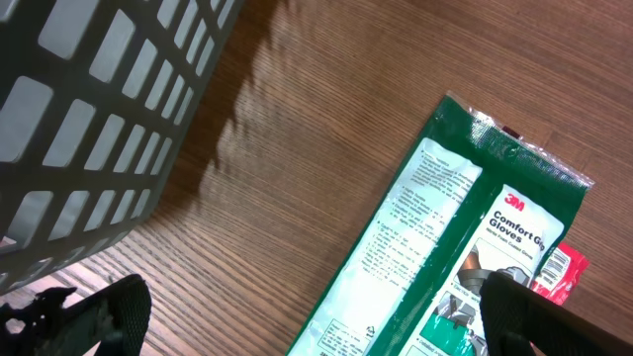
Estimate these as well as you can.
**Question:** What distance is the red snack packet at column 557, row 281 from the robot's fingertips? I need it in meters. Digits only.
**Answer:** 0.248

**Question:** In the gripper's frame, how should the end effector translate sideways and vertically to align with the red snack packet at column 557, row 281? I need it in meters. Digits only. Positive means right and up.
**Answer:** 0.188, -0.109

